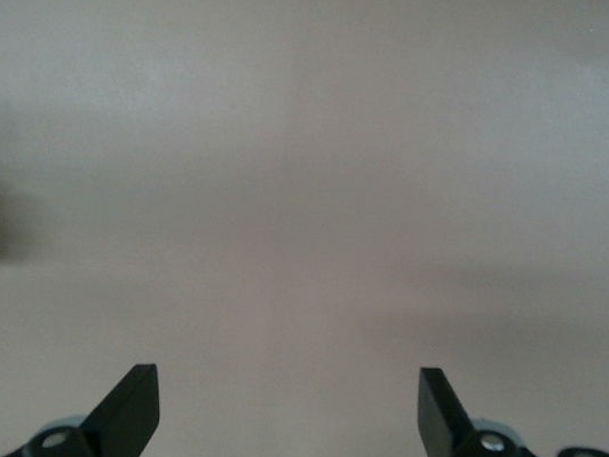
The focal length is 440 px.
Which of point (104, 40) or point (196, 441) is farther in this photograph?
point (196, 441)

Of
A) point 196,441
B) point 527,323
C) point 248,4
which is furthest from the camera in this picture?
point 196,441

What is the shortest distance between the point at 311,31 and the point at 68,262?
423 mm

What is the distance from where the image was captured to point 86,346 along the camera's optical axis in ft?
1.969

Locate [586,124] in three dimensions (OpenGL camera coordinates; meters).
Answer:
(0.346, 0.128, -0.522)

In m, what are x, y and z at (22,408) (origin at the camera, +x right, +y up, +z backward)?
(-0.383, -0.244, -0.619)

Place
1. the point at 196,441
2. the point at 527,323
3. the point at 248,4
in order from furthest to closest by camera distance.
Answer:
the point at 196,441
the point at 527,323
the point at 248,4

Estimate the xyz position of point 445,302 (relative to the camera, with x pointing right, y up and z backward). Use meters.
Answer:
(0.183, -0.096, -0.568)

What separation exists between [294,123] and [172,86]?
15.4cm

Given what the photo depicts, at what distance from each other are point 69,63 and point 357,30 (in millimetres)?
350

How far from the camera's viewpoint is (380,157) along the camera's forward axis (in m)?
0.540

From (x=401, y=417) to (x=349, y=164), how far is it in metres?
0.348

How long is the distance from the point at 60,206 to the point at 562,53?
647 millimetres

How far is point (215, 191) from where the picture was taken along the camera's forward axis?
1.827 feet

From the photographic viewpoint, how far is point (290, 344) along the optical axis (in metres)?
0.587

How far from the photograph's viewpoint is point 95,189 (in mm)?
563

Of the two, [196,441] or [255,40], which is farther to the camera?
[196,441]

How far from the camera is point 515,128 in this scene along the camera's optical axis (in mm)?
527

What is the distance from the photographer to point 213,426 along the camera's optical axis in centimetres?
61.3

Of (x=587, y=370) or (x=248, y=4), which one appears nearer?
(x=248, y=4)

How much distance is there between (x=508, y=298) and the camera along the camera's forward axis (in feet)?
1.849

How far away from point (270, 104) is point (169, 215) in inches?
7.39

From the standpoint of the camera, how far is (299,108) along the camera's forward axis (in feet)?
1.754
